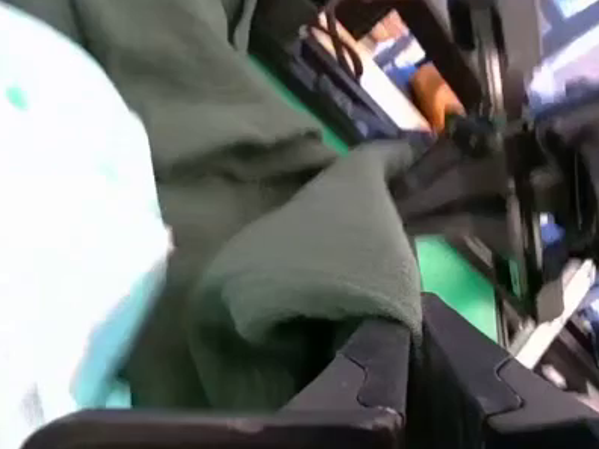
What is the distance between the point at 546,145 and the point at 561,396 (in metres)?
0.175

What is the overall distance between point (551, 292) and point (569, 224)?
3.6 centimetres

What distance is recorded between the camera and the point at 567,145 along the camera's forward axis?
20.1 cm

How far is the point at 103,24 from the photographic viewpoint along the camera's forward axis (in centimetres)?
22.1

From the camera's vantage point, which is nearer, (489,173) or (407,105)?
(489,173)

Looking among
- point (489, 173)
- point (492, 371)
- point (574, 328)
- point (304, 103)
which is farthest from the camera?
point (574, 328)

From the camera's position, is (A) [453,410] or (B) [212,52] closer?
(A) [453,410]

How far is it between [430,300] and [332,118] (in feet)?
1.031

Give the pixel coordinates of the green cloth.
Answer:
(341, 284)

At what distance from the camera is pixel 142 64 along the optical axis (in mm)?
231

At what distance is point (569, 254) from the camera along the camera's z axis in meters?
0.221

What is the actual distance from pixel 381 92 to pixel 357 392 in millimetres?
448

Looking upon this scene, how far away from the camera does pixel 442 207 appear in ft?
0.735

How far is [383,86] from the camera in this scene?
0.488 meters

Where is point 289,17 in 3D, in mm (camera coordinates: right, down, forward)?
(-6, -153, 367)

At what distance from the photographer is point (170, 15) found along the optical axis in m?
0.236

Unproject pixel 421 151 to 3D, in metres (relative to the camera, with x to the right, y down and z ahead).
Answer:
(0.057, -0.034, 0.226)

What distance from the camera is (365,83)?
45.9 cm
